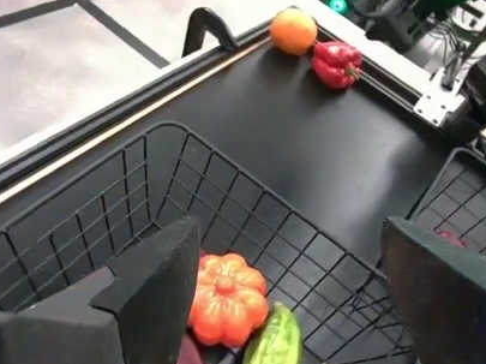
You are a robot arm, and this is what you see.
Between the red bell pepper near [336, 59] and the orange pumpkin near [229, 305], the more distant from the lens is the red bell pepper.
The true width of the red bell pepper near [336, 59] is 81 millimetres.
